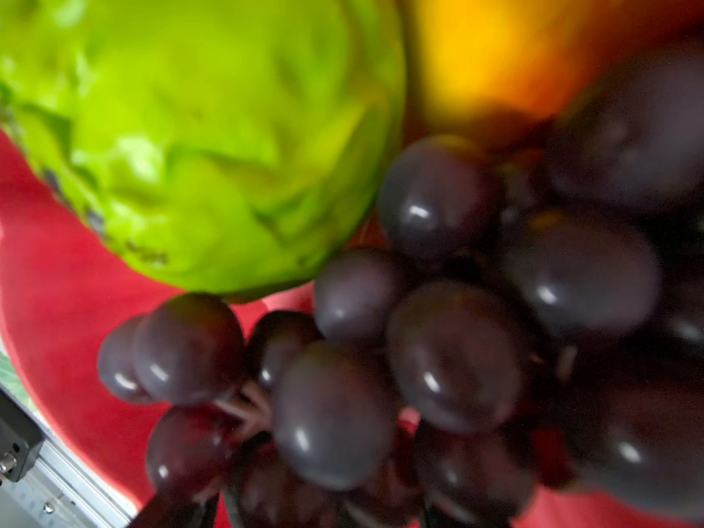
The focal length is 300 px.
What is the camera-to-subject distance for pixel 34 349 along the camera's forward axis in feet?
0.24

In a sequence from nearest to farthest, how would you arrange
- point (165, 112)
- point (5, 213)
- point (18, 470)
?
point (165, 112)
point (5, 213)
point (18, 470)

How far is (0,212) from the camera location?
63 mm

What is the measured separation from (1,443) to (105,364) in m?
0.25

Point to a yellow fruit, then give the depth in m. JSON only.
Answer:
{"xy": [492, 54], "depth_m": 0.053}

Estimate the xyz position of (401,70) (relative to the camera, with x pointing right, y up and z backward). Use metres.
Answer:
(0.008, 0.031, -0.054)

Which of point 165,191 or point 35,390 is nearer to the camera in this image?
point 165,191

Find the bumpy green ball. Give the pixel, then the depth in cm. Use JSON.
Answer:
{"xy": [186, 137], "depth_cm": 4.2}

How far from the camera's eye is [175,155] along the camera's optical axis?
0.139ft

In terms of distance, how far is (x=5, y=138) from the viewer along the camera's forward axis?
0.06m

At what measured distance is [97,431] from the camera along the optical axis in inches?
3.25

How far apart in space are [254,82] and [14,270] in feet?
0.27

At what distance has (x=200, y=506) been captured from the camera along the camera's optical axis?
0.208 feet

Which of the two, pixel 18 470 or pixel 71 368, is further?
pixel 18 470

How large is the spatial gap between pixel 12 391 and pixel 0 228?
0.20m

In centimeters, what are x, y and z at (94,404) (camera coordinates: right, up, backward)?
(-8.1, -4.1, -8.2)

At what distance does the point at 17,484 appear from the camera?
0.21 meters

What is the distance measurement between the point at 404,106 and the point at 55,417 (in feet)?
0.40

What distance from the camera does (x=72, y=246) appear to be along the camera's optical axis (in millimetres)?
75
